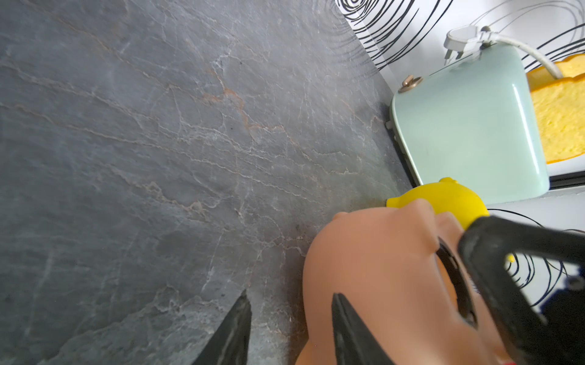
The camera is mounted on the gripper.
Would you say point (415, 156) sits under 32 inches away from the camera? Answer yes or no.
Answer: Yes
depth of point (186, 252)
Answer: 4.3 inches
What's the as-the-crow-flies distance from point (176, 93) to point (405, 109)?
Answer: 13.1 inches
